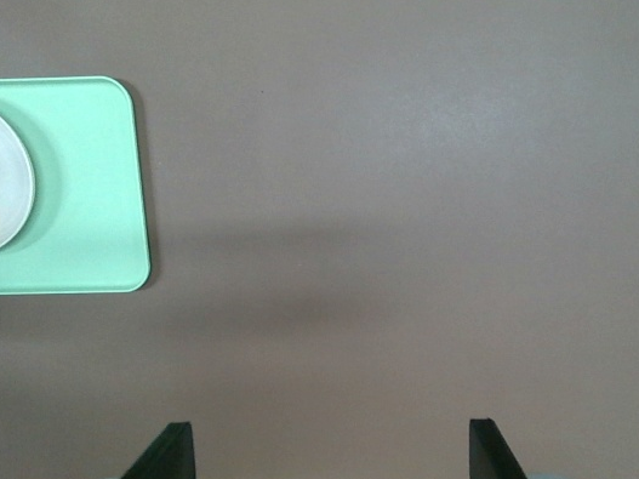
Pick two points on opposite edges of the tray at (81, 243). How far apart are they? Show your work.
True span: about 27.0 cm
Edge pixels: (56, 77), (61, 292)
Span in the image = sqrt((61 - 56)^2 + (292 - 77)^2) = 215 px
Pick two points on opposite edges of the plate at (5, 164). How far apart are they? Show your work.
True span: about 15.5 cm
Edge pixels: (3, 120), (3, 245)
Span in the image = 245 - 120 = 125 px
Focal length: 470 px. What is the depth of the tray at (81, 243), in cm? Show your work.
Distance from the camera = focal length * true span / span in the image = 470 * 27.0 / 215 = 59.0 cm
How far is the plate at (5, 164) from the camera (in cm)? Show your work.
Distance from the camera = focal length * true span / span in the image = 470 * 15.5 / 125 = 58.3 cm
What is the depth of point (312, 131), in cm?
57.1
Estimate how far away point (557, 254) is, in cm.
59.2
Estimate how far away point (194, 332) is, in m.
0.624
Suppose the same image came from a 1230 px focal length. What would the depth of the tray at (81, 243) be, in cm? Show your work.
Distance from the camera = focal length * true span / span in the image = 1230 * 27.0 / 215 = 154.5 cm
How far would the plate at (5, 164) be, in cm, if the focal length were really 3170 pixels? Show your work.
Distance from the camera = focal length * true span / span in the image = 3170 * 15.5 / 125 = 393.1 cm
